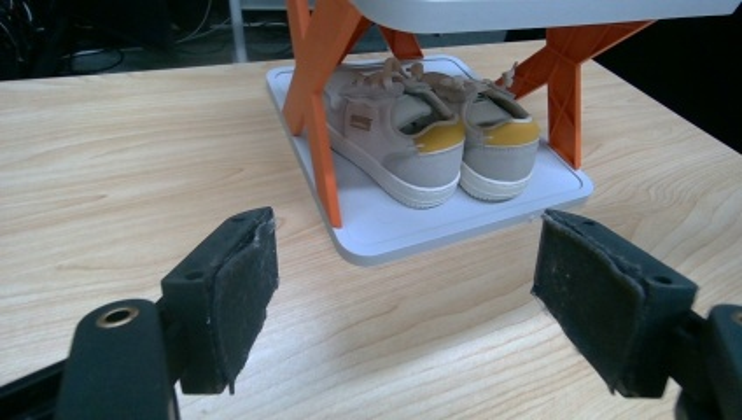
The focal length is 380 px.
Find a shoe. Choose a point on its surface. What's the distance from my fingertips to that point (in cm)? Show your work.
Where the fingertips would meet: at (403, 235), depth ≈ 11.4 cm
Shoe: at (398, 133), depth ≈ 26.4 cm
Ahead = object depth − fingertip depth = 26.4 − 11.4 = 15.0 cm
Right of the fingertips ≈ 0.9 cm
Down from the fingertips ≈ -6.1 cm
Straight-line distance = √(ahead² + right² + down²) = √(15.0² + 0.9² + (-6.1)²) = 16.2 cm
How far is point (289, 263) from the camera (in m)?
0.258
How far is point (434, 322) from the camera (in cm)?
24.2
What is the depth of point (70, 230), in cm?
25.3
